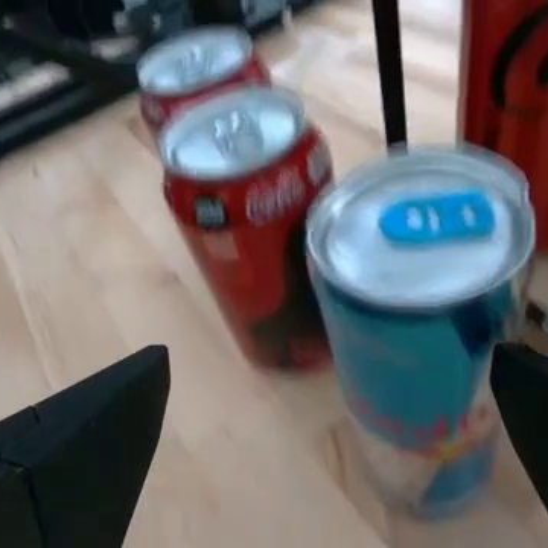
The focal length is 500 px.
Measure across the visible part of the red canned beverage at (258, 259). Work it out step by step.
True size ≈ 12.4 cm
Edges: (236, 90), (273, 366)
Apparent size = √((273 - 236)² + (366 - 90)²) = 278 px
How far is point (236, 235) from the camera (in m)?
0.173
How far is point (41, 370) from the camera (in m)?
0.281
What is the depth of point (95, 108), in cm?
49.4
